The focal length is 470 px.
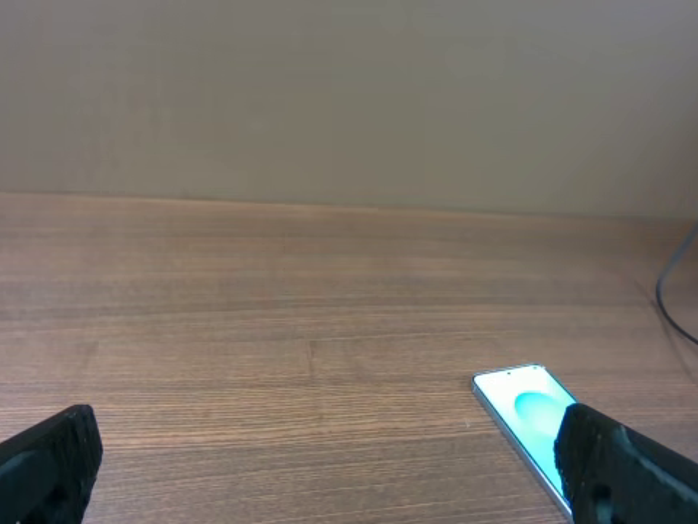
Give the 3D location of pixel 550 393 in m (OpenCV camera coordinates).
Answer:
(0.153, 0.100, 0.362)

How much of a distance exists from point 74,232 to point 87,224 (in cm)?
1.9

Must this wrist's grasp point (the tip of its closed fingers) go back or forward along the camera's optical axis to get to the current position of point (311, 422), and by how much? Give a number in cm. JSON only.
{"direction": "forward", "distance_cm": 21.8}

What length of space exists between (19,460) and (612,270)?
0.634 meters

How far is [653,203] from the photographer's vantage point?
75.2 cm

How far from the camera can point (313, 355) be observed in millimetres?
371

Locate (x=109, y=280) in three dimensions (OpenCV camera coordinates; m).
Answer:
(-0.217, 0.017, 0.419)

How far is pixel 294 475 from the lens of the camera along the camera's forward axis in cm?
27.8

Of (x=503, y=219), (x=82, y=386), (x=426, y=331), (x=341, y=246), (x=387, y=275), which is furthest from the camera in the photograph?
(x=503, y=219)

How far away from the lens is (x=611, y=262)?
1.976 feet

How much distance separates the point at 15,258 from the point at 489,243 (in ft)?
1.703

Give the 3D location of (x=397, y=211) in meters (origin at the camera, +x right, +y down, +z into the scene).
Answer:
(0.066, -0.069, 0.649)

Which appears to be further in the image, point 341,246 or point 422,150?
point 422,150

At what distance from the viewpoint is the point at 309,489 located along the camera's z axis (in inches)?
10.66

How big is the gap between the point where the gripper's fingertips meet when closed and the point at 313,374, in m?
0.264

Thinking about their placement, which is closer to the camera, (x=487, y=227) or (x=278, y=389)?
(x=278, y=389)

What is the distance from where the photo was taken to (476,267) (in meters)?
0.540

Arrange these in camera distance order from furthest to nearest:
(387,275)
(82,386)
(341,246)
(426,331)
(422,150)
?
1. (422,150)
2. (341,246)
3. (387,275)
4. (426,331)
5. (82,386)

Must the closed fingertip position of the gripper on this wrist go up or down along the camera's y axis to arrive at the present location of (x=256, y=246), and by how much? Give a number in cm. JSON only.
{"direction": "up", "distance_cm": 5.0}

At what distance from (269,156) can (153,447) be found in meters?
0.397

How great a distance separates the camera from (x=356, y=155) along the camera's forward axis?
61.3 centimetres

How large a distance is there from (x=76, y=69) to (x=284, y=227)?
0.283m

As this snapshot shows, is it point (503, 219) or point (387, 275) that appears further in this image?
point (503, 219)

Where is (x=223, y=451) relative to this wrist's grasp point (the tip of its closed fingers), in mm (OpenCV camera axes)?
(-73, 82, 189)

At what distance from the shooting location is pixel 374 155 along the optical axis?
617mm

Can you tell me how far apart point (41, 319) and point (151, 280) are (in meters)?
0.095

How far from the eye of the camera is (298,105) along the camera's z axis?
56.6 cm
